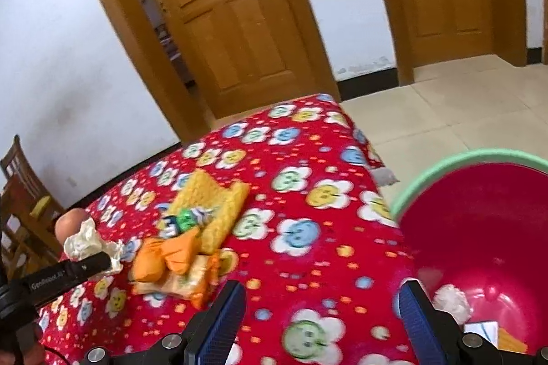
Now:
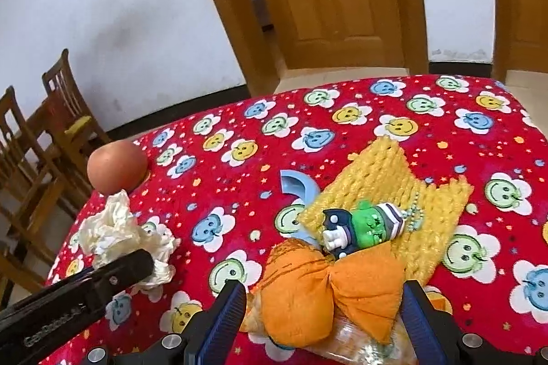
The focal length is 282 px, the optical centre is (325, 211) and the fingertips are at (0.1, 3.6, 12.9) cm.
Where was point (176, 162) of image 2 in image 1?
[112, 217]
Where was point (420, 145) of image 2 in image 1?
[241, 166]
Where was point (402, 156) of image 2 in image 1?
[210, 177]
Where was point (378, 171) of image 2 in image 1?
[193, 190]
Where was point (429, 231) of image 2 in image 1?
[217, 216]
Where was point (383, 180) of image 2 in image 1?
[198, 195]
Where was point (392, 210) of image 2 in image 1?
[198, 209]
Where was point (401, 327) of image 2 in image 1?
[194, 268]
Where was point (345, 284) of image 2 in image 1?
[164, 249]
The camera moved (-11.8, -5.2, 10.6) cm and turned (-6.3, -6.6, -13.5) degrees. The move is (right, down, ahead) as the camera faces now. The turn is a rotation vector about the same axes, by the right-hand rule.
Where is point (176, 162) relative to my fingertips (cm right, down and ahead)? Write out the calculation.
Match in image 1: (112, 217)
Lens distortion: too large to triangulate
Estimated depth ≈ 27.8 cm
Right of the camera ≈ -16.5 cm
Down from the camera ≈ -5.5 cm
From the fingertips = (right, down, depth) − fingertips = (-16.5, -5.5, 27.8) − (0.1, 3.6, 12.9) = (-16.6, -9.1, 14.9) cm
Is that point where the fingertips would close? no
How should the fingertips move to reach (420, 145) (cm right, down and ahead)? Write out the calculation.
Match in image 1: (241, 166)
Lens distortion: too large to triangulate
Estimated depth ≈ 21.0 cm
Right of the camera ≈ 7.6 cm
Down from the camera ≈ -5.2 cm
From the fingertips = (right, down, depth) − fingertips = (7.6, -5.2, 21.0) − (0.1, 3.6, 12.9) = (7.5, -8.8, 8.1) cm
Is that point where the fingertips would close? no
